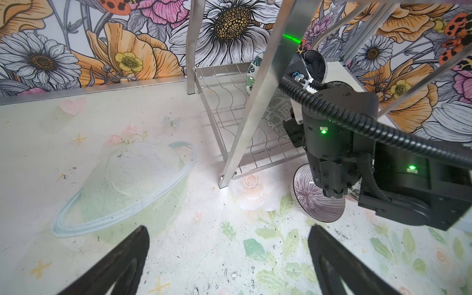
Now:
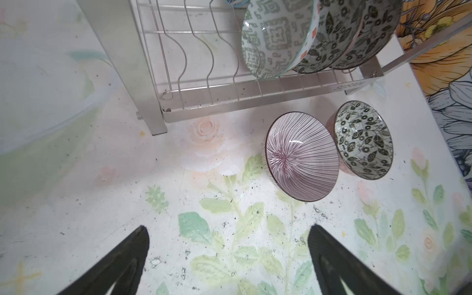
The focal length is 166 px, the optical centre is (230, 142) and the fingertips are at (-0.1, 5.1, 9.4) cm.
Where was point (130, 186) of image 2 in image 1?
[211, 223]
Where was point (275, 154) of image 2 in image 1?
[299, 193]
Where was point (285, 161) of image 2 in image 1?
[307, 197]
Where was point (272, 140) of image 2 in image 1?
[296, 183]
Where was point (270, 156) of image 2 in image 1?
[297, 195]
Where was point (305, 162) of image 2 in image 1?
[321, 196]
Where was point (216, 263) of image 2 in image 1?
[273, 276]
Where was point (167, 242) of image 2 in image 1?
[239, 261]
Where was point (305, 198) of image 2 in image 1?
[325, 220]
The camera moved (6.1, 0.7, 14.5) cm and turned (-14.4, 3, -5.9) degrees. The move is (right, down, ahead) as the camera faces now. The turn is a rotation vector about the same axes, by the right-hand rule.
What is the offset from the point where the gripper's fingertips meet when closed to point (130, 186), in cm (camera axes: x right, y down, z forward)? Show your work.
Same point in image 1: (211, 223)
Lens distortion: small
Corrected for the turn = (211, 223) rotated by (14.4, -3, 5.9) degrees = (198, 174)
Disparity in x = 198 − 130 = 68 px
Pixels from centre = 198 − 230 = -32 px
Depth = (focal length × move right − pixels from centre × move ahead) / disparity = (166 × 6.1 − (-32) × 14.5) / 68 = (1012.6 − (-464)) / 68 = 1476.6 / 68 = 21.7 cm
Right of the camera ≈ -13.1 cm
Down from the camera ≈ 5.4 cm
Offset = (right, down, depth) − fingertips = (-13.1, 5.4, 21.7) − (-0.1, 5.1, 9.4) = (-13.0, 0.3, 12.3) cm
Between the fingers? no
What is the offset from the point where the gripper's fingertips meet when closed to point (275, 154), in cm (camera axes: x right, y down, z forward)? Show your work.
Same point in image 1: (299, 193)
Lens distortion: small
Corrected for the turn = (299, 193) rotated by (14.4, -3, 5.9) degrees = (283, 155)
Disparity in x = 283 − 275 = 8 px, too small to triangulate
Estimated depth ≈ 25.6 cm
Right of the camera = (x − centre x) × depth / focal length = (275 − 230) × 25.6 / 166 = 6.9 cm
Down from the camera = (y − centre y) × depth / focal length = (154 − 142) × 25.6 / 166 = 1.9 cm
Offset = (right, down, depth) − fingertips = (6.9, 1.9, 25.6) − (-0.1, 5.1, 9.4) = (7.0, -3.2, 16.2) cm
Between the fingers? no
